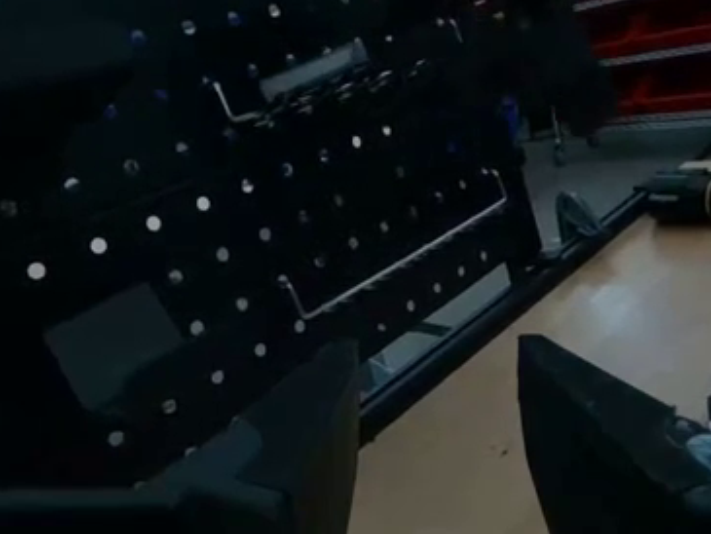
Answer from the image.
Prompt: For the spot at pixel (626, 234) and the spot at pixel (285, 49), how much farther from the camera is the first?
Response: approximately 223 mm

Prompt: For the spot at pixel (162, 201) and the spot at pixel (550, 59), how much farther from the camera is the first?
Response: approximately 72 mm

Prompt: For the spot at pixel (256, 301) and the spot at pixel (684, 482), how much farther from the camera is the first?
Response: approximately 331 mm

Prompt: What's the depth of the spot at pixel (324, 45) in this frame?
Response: approximately 427 mm

